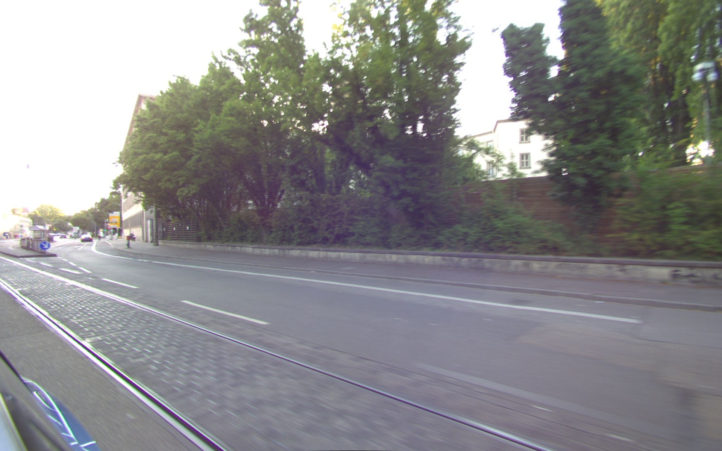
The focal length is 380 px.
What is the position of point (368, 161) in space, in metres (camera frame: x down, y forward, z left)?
(-2.26, 13.77, -0.47)

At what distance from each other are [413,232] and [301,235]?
6.79 meters

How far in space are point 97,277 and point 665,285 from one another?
55.1ft

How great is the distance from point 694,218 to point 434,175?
25.0 feet

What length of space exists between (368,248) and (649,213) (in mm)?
9898

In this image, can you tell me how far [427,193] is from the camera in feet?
50.4

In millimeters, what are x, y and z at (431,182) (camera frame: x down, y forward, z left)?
(-1442, 13283, -2700)

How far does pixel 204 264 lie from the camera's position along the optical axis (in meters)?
20.2

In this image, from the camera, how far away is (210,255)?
25.6 metres

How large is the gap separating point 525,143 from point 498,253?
182 feet

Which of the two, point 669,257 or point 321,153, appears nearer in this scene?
point 669,257

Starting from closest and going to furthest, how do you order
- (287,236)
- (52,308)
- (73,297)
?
(52,308) → (73,297) → (287,236)

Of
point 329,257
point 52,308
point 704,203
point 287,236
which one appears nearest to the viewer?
point 52,308

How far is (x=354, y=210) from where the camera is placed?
17332mm

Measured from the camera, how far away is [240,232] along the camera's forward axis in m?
25.9

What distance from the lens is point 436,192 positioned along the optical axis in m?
14.1

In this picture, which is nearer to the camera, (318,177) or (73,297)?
(73,297)

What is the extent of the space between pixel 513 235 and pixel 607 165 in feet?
10.3

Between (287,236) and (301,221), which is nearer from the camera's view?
(301,221)

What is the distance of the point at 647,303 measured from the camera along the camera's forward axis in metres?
7.46

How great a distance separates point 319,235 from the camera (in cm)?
1832

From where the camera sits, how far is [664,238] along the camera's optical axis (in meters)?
9.24

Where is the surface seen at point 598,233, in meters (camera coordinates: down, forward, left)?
(0.28, 11.13, -7.20)
